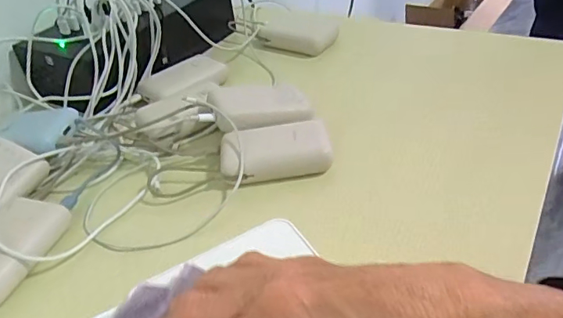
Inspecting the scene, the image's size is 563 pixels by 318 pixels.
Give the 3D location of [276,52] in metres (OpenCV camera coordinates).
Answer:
(-0.007, -0.149, 0.683)

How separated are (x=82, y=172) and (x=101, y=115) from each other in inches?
3.34

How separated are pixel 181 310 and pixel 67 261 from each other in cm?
19.8

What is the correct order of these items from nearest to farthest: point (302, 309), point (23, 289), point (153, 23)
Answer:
point (302, 309) → point (23, 289) → point (153, 23)

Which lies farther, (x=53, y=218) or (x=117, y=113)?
(x=117, y=113)

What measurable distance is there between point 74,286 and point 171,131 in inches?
7.36

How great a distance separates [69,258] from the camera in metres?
0.405

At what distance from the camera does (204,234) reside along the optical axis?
16.58 inches

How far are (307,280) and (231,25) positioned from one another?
576 mm

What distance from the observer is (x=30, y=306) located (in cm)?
37.4

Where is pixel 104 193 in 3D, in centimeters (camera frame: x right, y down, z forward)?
(-17.1, 3.3, 47.2)

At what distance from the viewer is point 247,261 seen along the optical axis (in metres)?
0.285

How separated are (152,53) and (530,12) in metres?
2.401

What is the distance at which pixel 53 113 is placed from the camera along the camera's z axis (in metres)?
0.530

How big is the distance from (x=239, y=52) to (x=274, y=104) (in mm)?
219

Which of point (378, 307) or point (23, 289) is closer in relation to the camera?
point (378, 307)

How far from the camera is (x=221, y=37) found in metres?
0.744

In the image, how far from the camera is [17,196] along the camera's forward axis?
1.448 feet

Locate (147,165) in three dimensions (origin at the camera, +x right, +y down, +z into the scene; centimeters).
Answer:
(-13.5, 0.7, 49.3)

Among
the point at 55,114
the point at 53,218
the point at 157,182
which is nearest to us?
the point at 53,218

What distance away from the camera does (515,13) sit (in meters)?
2.438

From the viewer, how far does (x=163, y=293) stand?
30.8 centimetres
